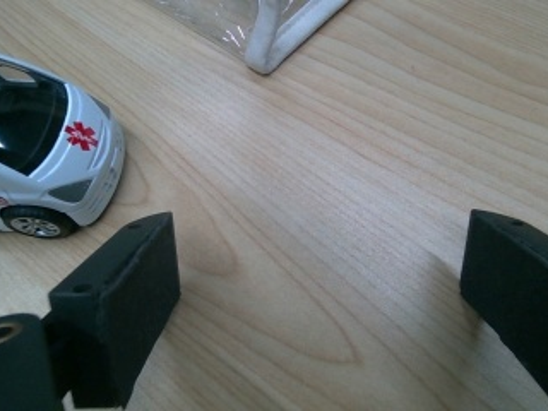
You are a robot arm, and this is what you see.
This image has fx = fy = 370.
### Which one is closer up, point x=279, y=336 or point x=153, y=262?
point x=153, y=262

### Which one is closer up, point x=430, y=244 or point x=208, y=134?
point x=430, y=244

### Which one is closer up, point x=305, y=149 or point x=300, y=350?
point x=300, y=350

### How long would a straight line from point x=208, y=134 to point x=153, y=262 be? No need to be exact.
approximately 0.07 metres

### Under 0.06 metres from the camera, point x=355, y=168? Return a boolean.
false

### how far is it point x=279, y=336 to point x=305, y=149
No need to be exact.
approximately 0.06 metres

